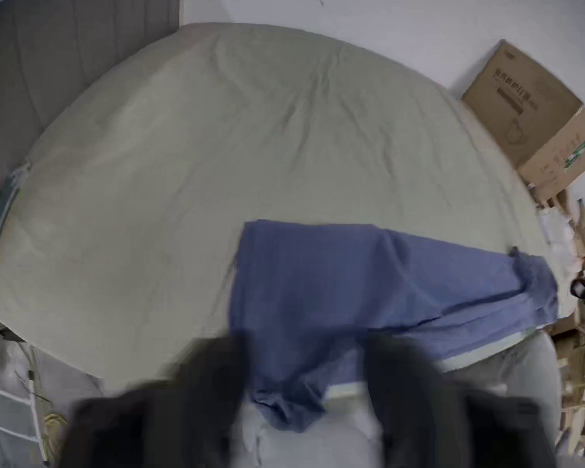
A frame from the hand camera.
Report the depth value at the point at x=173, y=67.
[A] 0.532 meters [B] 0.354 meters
B
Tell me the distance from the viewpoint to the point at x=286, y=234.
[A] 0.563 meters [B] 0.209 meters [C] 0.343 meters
B
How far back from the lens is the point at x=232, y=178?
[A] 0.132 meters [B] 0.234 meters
B
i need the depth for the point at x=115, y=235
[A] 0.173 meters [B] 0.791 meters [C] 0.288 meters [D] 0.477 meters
A
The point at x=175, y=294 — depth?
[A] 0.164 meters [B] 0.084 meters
A
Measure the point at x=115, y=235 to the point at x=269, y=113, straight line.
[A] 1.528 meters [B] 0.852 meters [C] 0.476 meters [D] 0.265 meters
D
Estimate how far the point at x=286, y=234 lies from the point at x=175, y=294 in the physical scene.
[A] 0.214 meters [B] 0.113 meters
B
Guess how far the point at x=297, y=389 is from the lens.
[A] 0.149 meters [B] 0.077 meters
A
